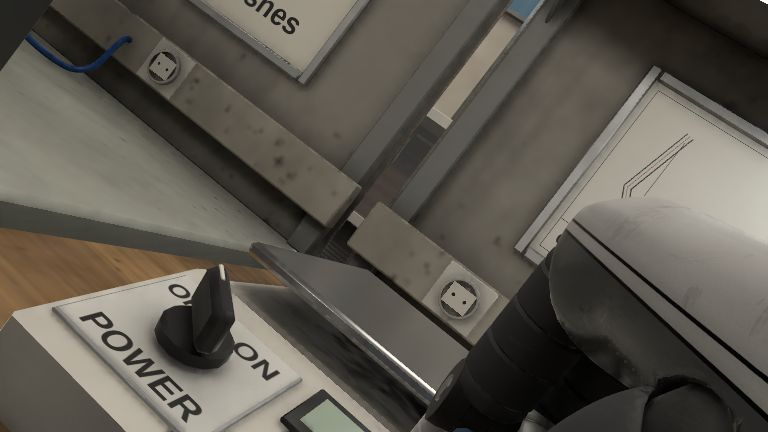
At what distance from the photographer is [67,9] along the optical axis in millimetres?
1125

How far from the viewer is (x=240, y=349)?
0.297m

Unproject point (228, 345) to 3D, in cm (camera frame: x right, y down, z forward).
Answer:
(-6.6, 5.5, 27.8)

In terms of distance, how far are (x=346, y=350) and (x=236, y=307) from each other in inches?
3.56

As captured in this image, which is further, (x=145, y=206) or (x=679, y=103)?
(x=679, y=103)

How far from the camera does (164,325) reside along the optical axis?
267 mm

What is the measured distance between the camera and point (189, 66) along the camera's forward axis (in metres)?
1.053

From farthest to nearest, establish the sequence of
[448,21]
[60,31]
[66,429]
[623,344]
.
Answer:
[60,31], [448,21], [66,429], [623,344]

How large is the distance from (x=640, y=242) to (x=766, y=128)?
0.921 metres

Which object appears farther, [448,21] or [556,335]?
[448,21]

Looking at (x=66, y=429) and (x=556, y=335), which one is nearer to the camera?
(x=556, y=335)

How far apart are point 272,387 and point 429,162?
2.372 feet

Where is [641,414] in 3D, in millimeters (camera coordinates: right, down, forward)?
(39, 30, 99)

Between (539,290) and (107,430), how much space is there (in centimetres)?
15.6

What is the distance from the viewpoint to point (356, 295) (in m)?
0.419

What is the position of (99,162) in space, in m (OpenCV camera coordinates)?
(-0.290, -0.055, 0.668)

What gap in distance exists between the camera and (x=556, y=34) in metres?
0.983

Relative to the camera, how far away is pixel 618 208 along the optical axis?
0.152m

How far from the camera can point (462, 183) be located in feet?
3.249

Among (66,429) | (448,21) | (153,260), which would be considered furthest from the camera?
(448,21)

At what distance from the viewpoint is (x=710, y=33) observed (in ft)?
3.090

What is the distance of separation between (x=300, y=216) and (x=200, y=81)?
0.270 metres

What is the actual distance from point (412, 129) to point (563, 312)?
2.903 ft
